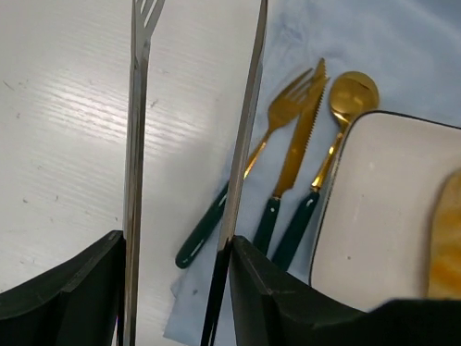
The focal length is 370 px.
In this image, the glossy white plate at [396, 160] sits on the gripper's right.
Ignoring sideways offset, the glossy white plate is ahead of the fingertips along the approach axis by 12.0 cm.
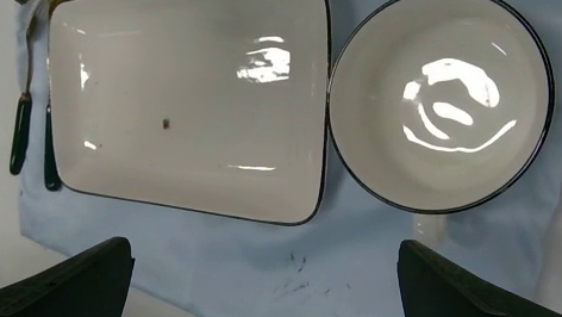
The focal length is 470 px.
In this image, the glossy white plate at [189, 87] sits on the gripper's left.
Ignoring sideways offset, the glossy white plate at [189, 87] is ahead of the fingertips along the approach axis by 19.2 cm.
